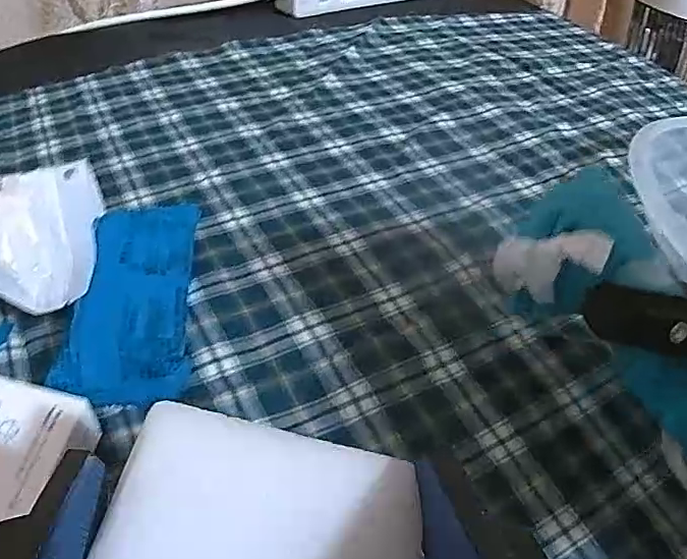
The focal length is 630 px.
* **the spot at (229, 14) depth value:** 0.510 metres.
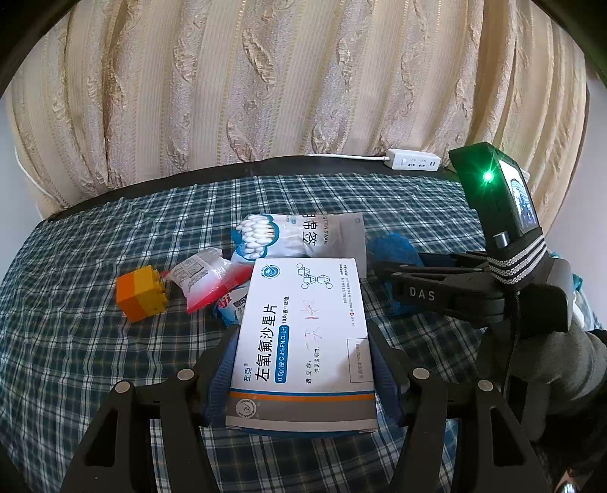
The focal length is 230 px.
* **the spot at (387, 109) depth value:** 0.414 metres.
